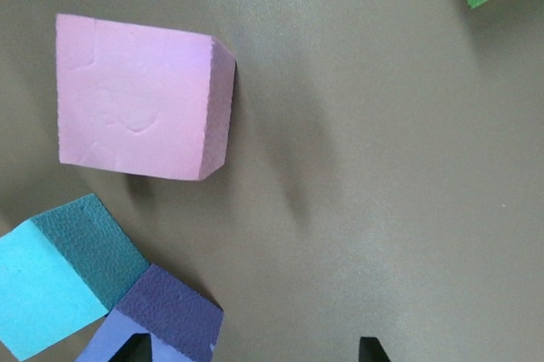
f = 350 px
Input: Which side of the purple block at (158,348) do I nudge, right or left, so it ends up farther from the middle of the image?
a: right
b: left
Output: a
Input: Hooking the purple block at (158,348) and towing it rightward across the picture would take it which way, toward the centre or away from the centre?
a: away from the centre
b: toward the centre
Output: b
Input: Where should a robot be, left or right of the pink block at (140,101), to push it away from the side edge of the picture it's nearest?
a: right
b: left
Output: b
